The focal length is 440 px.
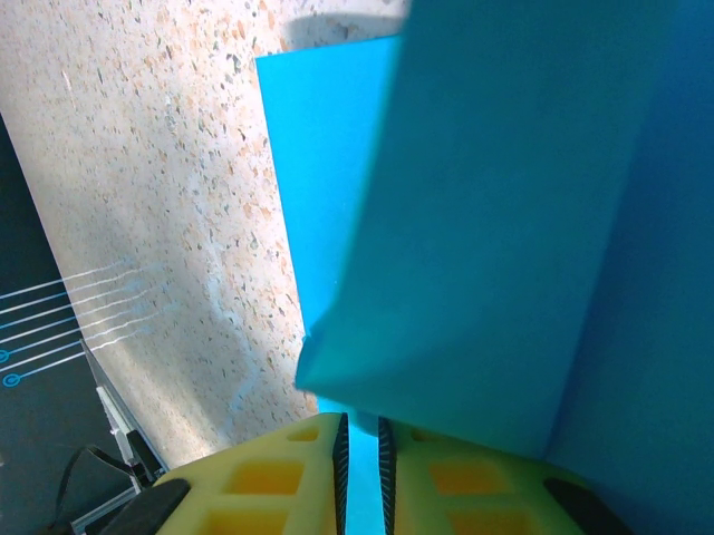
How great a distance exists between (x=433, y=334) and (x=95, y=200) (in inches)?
9.67

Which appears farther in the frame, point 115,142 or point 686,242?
point 115,142

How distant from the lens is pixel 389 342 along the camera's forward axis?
7.2cm

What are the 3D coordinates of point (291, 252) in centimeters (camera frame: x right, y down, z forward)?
(-1.4, -0.4, 9.2)

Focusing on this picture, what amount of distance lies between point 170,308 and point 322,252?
142 millimetres

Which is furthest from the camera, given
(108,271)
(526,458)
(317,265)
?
(108,271)

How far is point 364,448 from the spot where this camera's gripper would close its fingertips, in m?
0.009

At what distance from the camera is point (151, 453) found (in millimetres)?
412

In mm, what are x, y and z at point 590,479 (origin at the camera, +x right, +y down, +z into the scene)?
(33, 29, 61)

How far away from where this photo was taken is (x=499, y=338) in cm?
6.0

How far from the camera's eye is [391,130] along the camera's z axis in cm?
6.2

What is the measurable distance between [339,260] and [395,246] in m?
0.018

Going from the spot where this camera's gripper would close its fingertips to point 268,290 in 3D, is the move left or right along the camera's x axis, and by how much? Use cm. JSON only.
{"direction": "left", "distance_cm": 2.6}

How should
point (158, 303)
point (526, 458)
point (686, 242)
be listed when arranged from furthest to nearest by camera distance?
point (158, 303)
point (526, 458)
point (686, 242)

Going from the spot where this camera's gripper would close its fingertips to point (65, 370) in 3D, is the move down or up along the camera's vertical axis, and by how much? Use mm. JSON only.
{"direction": "down", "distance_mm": 101}

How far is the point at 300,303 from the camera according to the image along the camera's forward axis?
100 mm

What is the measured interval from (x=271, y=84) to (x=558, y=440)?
75 millimetres

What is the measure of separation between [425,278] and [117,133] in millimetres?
163

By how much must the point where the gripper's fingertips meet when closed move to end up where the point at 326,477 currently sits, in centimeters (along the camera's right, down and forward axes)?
(-0.6, -0.5, -3.0)

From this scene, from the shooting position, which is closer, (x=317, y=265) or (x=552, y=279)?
(x=552, y=279)

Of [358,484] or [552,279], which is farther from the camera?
[358,484]

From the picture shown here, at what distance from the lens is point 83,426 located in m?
0.629

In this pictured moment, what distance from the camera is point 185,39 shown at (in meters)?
0.108

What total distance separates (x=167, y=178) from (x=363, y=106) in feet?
0.350

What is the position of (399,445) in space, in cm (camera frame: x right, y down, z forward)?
(0.7, 2.9, 7.3)

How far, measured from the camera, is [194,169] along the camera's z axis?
0.130 meters

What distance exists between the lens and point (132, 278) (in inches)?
9.40
